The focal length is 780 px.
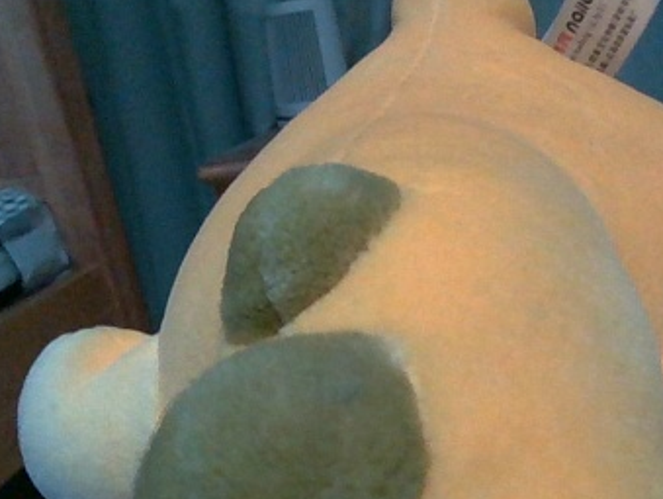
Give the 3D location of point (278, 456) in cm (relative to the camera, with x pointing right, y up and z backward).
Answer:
(-0.3, -1.4, -5.1)

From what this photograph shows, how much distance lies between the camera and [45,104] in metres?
1.025

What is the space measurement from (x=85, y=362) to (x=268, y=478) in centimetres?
12.3

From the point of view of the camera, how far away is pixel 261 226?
7.1 cm

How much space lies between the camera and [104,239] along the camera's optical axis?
1064mm

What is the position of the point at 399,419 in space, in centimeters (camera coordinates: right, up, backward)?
(0.5, -1.2, -5.6)

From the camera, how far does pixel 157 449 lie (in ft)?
0.176

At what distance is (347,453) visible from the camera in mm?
52

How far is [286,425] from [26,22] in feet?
3.469

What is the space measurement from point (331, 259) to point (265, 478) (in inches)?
0.98

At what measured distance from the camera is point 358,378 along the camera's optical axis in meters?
0.056

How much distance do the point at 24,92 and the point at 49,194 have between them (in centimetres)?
13.0

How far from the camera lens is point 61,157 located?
3.410ft

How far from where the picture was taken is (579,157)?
125mm

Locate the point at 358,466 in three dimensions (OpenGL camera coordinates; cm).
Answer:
(0.2, -1.5, -5.2)

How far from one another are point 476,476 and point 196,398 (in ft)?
0.070

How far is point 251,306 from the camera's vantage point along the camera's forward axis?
0.234 feet
